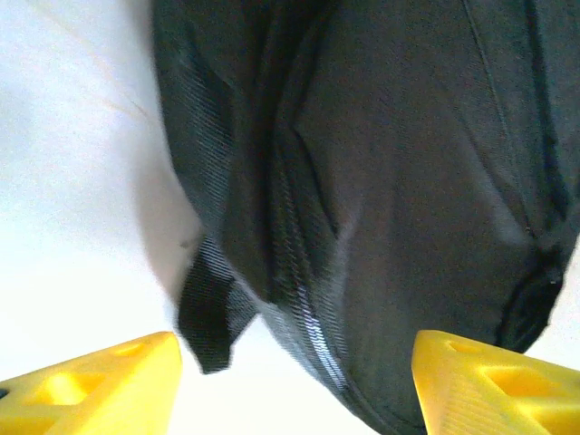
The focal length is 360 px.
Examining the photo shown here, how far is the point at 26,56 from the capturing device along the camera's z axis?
101mm

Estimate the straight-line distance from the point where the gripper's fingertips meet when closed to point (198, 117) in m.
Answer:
0.072

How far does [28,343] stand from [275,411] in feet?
0.438

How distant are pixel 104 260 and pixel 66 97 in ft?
0.180

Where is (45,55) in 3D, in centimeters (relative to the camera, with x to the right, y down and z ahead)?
(-7.2, -4.7, 10.3)

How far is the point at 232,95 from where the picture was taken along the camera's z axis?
10.4 cm

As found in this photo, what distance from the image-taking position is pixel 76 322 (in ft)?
0.403

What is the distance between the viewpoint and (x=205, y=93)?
0.106 meters

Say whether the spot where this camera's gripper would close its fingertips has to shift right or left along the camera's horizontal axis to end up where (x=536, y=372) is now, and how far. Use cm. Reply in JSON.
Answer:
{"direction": "right", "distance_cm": 4.6}

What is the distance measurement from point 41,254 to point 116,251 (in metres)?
0.022

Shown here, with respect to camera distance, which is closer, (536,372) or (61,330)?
(536,372)

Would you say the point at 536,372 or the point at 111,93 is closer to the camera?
the point at 536,372

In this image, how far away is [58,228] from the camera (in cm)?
11.4

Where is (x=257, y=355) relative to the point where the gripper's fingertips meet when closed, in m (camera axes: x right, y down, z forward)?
(-0.019, 0.037, 0.089)

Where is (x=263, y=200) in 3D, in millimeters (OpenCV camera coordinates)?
(-8, -4, 97)

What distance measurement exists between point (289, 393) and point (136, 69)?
18.2cm

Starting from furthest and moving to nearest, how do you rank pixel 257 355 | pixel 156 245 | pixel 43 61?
pixel 257 355, pixel 156 245, pixel 43 61

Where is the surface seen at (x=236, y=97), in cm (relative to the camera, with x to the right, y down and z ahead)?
(-1.6, -3.4, 10.4)

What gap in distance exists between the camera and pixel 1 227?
0.342ft

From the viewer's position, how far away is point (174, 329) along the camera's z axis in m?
0.148

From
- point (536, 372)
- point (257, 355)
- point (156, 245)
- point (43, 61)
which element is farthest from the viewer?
point (257, 355)

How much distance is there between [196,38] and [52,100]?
4.7cm

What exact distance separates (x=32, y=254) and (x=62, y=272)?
1.1cm

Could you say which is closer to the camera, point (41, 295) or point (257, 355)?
point (41, 295)

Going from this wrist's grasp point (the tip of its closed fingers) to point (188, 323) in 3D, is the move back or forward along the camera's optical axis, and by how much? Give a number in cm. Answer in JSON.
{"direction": "forward", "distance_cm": 5.1}

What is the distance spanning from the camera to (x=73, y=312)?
0.122 metres

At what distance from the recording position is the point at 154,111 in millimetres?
126
